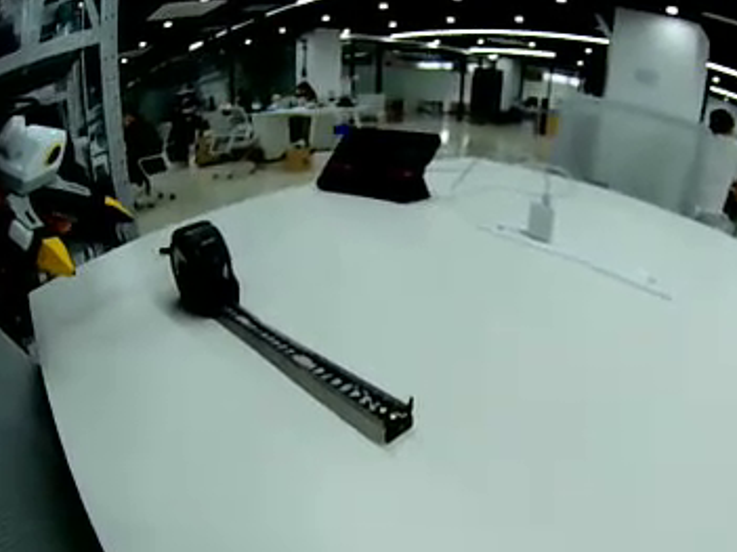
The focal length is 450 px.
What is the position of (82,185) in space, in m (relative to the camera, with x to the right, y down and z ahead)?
(-0.330, -0.126, 0.438)

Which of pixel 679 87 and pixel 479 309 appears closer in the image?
pixel 479 309

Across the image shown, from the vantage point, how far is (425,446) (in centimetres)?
25.1

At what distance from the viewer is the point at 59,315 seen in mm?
462

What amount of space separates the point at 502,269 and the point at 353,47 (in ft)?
19.995

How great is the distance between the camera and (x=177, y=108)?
16.159 ft

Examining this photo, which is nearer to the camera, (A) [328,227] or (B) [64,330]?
(B) [64,330]

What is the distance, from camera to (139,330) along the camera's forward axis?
400 mm

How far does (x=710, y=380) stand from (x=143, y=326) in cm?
53.3

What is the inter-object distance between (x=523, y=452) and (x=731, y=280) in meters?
0.508

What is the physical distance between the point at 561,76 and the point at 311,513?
5.820m

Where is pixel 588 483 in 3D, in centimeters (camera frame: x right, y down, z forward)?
(12.9, 11.7, 21.5)

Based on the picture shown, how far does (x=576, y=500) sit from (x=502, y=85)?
19.623 ft

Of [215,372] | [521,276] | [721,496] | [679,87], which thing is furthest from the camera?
[679,87]

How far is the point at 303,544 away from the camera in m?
0.193

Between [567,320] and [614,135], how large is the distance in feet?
3.165

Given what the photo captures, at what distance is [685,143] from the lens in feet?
3.068

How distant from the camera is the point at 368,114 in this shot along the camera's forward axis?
5.072 meters

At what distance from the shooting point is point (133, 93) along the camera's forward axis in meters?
4.540

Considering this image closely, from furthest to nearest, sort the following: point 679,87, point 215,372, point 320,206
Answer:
point 679,87
point 320,206
point 215,372

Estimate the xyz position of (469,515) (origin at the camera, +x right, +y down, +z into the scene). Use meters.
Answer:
(0.052, 0.124, 0.204)

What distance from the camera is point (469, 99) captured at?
5474mm

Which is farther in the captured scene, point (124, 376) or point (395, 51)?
point (395, 51)
